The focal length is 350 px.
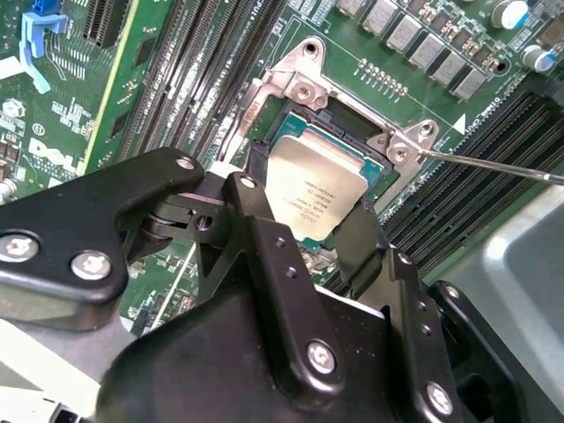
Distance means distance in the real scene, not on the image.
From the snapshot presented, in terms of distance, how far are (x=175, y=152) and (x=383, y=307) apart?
79 millimetres

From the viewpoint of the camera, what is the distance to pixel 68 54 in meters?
0.131

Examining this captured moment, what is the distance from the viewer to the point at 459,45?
121 mm

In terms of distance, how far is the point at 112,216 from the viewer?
0.075 m

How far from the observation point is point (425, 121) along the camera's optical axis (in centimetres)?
13.8

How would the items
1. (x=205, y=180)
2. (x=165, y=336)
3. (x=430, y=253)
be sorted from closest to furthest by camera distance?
1. (x=165, y=336)
2. (x=205, y=180)
3. (x=430, y=253)

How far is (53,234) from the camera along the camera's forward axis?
0.210 ft

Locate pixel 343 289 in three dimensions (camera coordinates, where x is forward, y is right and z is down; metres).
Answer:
(0.189, 0.034, 0.044)

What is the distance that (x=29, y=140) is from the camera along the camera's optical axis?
0.152 meters

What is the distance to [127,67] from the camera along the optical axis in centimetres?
10.8

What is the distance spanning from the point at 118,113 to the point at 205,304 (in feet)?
0.280

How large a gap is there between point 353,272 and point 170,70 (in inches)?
4.05

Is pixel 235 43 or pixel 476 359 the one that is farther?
pixel 235 43

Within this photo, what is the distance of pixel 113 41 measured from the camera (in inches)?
4.96

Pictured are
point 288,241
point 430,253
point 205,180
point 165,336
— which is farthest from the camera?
point 430,253

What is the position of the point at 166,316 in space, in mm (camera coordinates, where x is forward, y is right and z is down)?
(214, -70, 67)

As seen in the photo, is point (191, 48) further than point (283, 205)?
No

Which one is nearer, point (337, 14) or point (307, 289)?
point (307, 289)

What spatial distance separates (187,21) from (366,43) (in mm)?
63

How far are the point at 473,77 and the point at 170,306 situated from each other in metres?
0.191

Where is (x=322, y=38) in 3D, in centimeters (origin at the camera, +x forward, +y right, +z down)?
(12.4, 1.5, -6.1)

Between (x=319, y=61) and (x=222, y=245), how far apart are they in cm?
7.5

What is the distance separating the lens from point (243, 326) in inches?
2.73
